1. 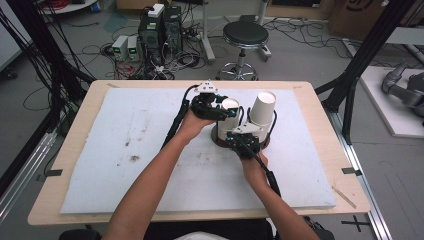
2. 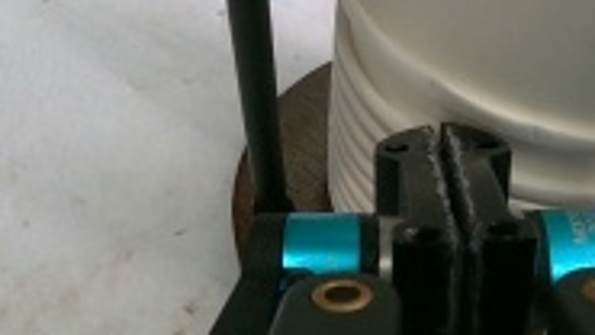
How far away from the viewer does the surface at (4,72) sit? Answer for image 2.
approx. 19.2 cm
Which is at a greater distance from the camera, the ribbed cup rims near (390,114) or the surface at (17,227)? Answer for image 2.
the surface at (17,227)
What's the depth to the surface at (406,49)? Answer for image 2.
approx. 9.5 cm
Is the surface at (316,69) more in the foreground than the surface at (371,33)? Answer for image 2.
no
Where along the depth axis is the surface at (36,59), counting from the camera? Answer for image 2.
approx. 19.5 cm
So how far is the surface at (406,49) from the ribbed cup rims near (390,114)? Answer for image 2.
approx. 1.2 cm
